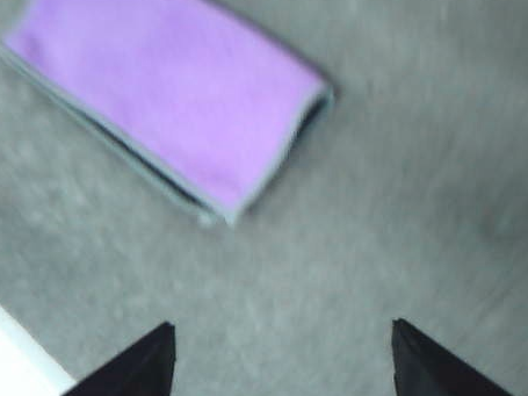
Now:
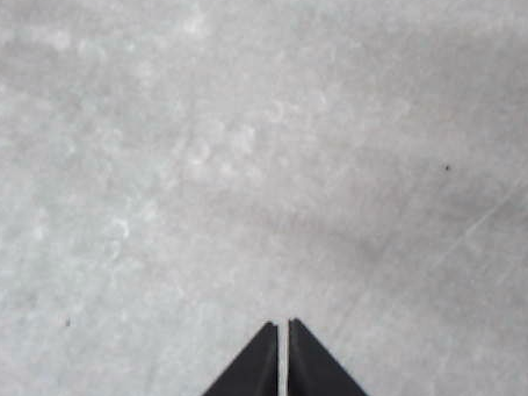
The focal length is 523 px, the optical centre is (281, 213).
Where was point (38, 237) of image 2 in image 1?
[352, 4]
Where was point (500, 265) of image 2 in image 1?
out of view
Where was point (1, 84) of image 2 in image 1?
out of view
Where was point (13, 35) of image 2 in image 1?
out of view
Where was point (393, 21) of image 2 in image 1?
out of view
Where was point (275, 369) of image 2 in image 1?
on the gripper
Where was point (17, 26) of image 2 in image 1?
out of view
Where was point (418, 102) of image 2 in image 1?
out of view
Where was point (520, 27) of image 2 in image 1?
out of view
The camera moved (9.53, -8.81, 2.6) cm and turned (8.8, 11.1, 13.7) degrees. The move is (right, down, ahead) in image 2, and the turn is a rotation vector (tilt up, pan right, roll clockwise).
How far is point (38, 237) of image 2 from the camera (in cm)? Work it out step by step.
Match in image 1: (352, 4)
Lens distortion: small
With the camera's turn undone = (352, 4) rotated by (-8.8, -11.1, -13.7) degrees = (210, 93)
Shift in x = 210 - 38 = 172 px
Pixels from centre = 210 - 281 = -71 px
Depth = (focal length * move right - pixels from centre * move ahead) / shift = (523 * 9.53 - (-71) * 2.6) / 172 = (4984.19 - (-184.6)) / 172 = 5168.79 / 172 = 30.1 cm
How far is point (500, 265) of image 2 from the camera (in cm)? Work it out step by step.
Match in image 1: out of view, so can't triangulate
Estimated depth ~ 25.3 cm
